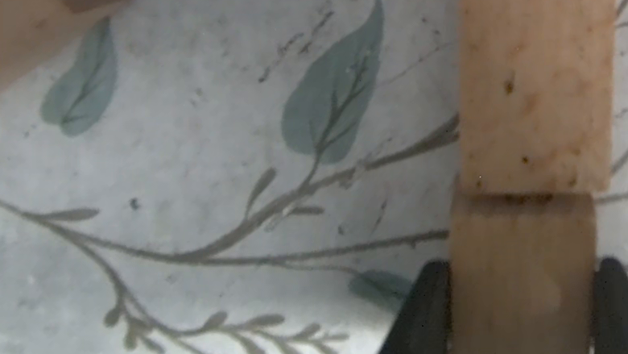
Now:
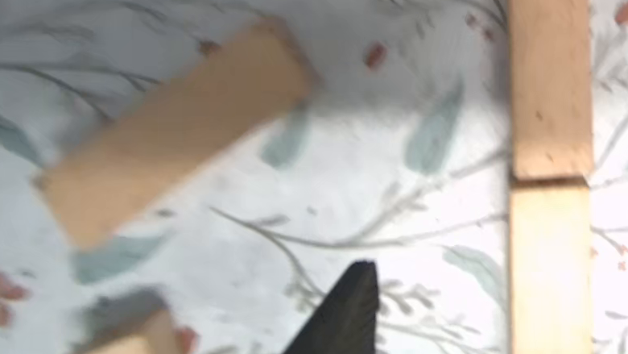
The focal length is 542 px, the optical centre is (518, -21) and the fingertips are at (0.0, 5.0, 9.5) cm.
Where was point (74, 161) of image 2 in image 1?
out of view
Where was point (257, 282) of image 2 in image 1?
[58, 302]
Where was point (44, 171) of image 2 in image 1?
out of view
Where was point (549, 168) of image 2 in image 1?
[523, 177]
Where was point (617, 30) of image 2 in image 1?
out of view
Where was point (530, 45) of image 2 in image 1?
out of view
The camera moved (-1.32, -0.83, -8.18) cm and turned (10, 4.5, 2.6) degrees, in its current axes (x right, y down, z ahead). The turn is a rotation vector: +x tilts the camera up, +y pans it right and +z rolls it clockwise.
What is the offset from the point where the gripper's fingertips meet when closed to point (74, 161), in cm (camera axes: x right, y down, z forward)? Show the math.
Same point in image 1: out of view, so can't triangulate
Depth ≈ 15.0 cm
Right of the camera ≈ -12.3 cm
Down from the camera ≈ 4.7 cm
Offset = (right, down, depth) − fingertips = (-12.3, 4.7, 15.0) − (0.0, 5.0, 9.5) = (-12.3, -0.3, 5.5) cm
Between the fingers? no
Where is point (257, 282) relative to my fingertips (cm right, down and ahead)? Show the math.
Same point in image 1: (58, 302)
Lens distortion: small
Corrected for the turn = (58, 302) rotated by (-10, -4.5, -2.6) degrees = (-77, 510)
Parallax in x = -77 − 257 = -334 px
Pixels from centre = -77 − 518 = -595 px
Depth = (focal length × move right − pixels from centre × move ahead) / parallax = (542 × (-1.32) − (-595) × (-8.18)) / (-334) = (-715.44 − 4867.1) / (-334) = -5582.54 / (-334) = 16.7 cm
Right of the camera ≈ -8.1 cm
Down from the camera ≈ 8.8 cm
Offset = (right, down, depth) − fingertips = (-8.1, 8.8, 16.7) − (0.0, 5.0, 9.5) = (-8.1, 3.8, 7.2) cm
Between the fingers? no
